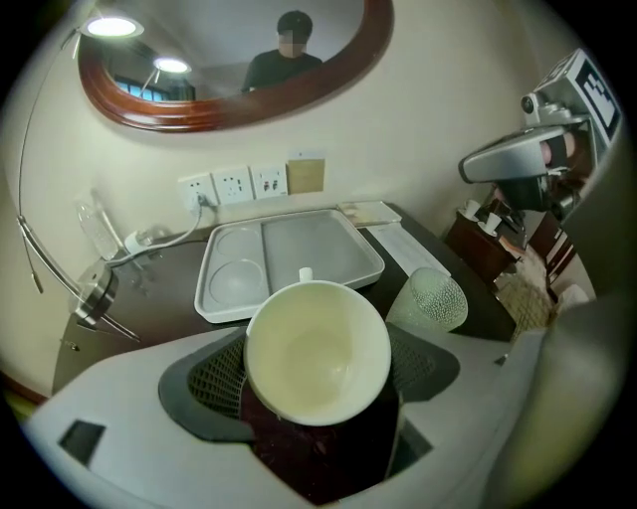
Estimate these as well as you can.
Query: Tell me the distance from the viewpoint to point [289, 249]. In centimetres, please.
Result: Point [289, 249] sits about 29.7 cm away.
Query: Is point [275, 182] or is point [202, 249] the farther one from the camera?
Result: My answer is point [275, 182].
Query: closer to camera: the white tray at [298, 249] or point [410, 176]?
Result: Pretty sure it's the white tray at [298, 249].
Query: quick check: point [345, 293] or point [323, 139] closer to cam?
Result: Point [345, 293] is the nearer one.
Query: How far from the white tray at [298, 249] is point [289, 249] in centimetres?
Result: Roughly 1.8 cm.
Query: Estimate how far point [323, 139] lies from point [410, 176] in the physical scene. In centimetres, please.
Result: Close to 37.7 cm.
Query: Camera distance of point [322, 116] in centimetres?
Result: 29.5 cm, roughly.
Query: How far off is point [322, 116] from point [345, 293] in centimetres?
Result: Just about 41.4 cm.
